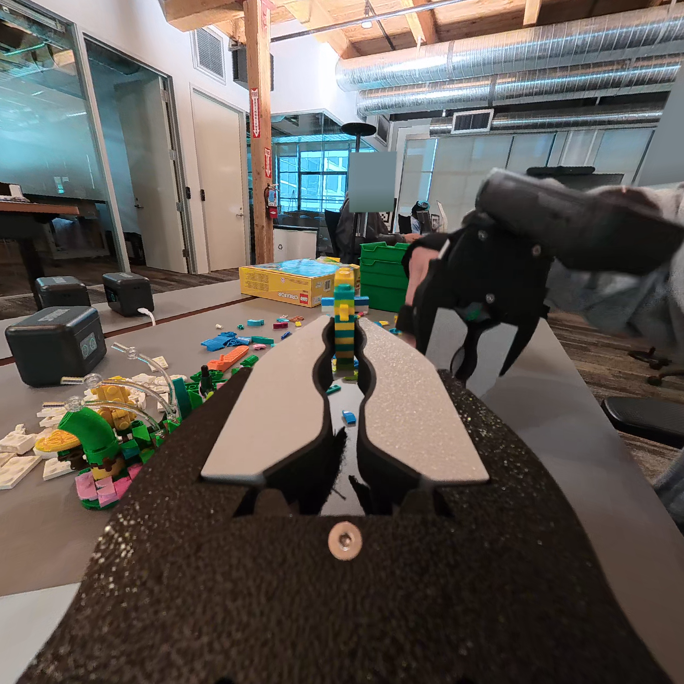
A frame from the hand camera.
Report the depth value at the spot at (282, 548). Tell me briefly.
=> I'd estimate 4.9 cm.
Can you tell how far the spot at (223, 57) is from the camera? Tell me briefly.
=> It's about 397.2 cm away.
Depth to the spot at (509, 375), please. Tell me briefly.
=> Its depth is about 36.6 cm.
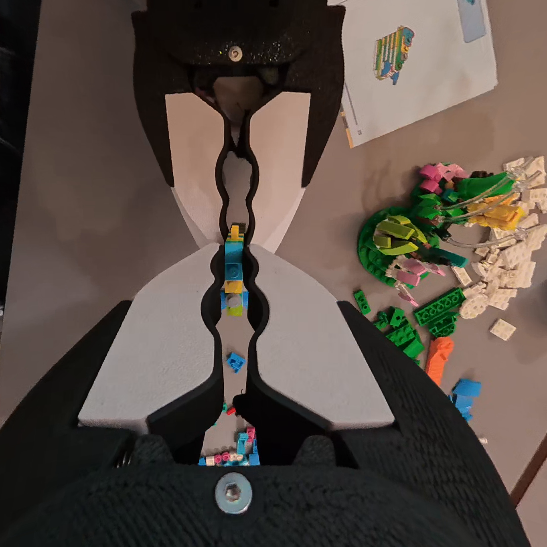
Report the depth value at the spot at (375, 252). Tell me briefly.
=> I'd estimate 29.2 cm.
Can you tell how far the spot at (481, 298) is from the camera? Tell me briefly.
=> It's about 32.8 cm away.
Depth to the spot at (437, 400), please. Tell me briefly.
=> Its depth is about 7.3 cm.
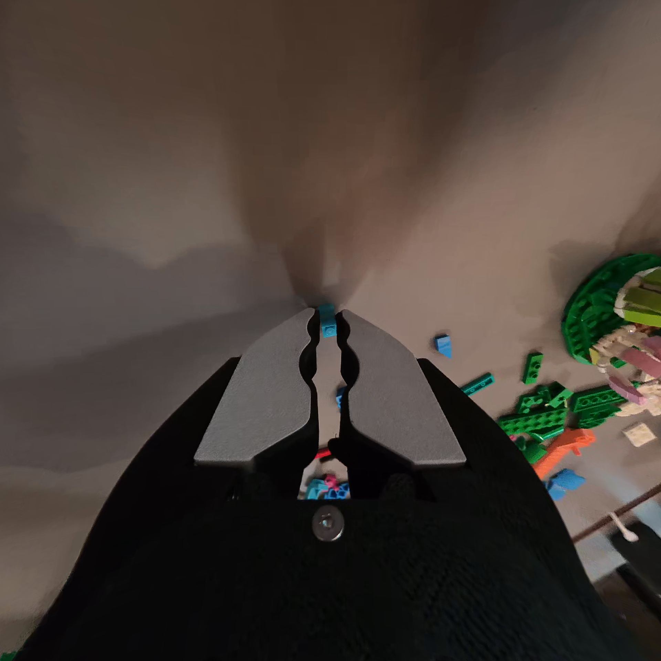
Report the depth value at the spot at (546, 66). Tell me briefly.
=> I'd estimate 11.1 cm.
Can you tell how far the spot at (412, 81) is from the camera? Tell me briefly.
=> It's about 10.7 cm away.
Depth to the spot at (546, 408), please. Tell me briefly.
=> Its depth is about 20.8 cm.
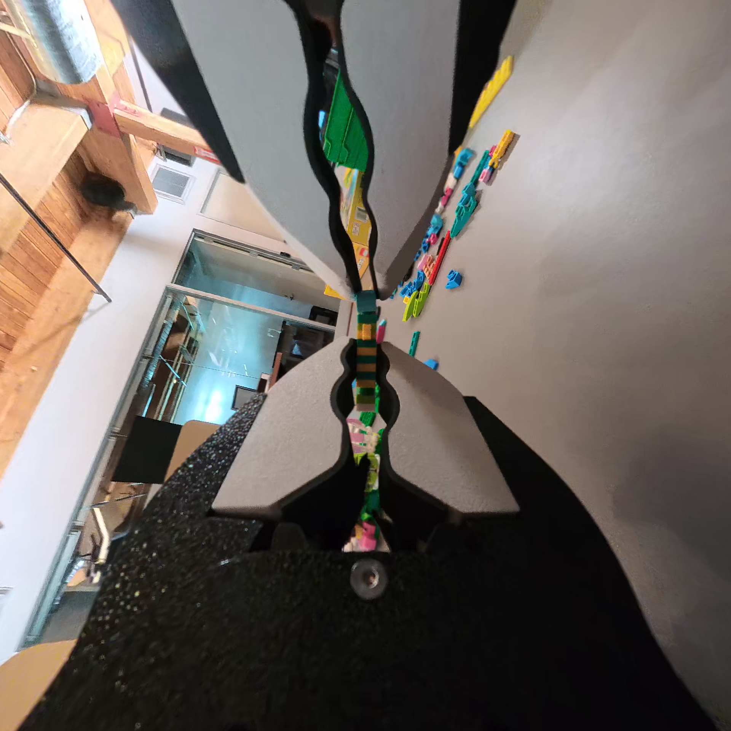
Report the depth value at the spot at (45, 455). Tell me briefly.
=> I'd estimate 303.8 cm.
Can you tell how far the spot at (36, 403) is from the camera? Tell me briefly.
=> It's about 309.2 cm away.
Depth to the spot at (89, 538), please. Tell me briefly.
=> Its depth is about 136.1 cm.
